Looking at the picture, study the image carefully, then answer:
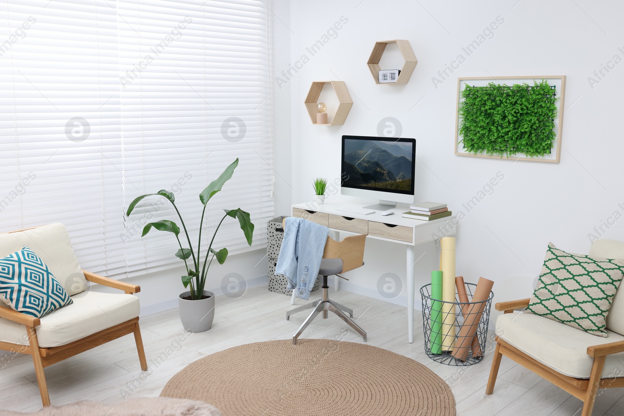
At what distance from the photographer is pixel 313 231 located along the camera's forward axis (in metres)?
3.44

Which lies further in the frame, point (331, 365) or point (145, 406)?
point (331, 365)

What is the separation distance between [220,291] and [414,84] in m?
2.35

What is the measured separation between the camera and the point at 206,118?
4.27m

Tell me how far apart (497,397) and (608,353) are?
28.8 inches

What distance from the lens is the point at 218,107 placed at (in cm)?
434

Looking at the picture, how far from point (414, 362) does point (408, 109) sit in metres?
1.90

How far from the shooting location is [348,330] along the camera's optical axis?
3746 millimetres

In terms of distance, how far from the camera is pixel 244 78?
4.52 meters

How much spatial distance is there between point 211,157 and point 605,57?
2.88 meters

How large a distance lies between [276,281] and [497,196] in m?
2.02

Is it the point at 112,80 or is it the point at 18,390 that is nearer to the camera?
the point at 18,390

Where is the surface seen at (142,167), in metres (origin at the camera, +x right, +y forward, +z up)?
(-1.26, 3.91, 0.30)

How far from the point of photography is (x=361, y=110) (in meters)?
4.38

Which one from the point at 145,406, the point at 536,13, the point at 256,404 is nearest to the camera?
the point at 145,406

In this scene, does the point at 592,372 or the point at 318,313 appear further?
the point at 318,313

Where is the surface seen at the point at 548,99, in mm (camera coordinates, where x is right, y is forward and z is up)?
(1481, 3289, 680)

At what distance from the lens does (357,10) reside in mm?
4301

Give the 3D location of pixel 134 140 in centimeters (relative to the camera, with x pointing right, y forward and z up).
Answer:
(-130, 384, 49)

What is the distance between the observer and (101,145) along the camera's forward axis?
367cm

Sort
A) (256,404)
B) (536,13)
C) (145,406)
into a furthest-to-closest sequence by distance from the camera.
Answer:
1. (536,13)
2. (256,404)
3. (145,406)

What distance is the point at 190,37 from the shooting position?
412 centimetres

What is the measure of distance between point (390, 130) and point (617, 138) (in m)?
1.65
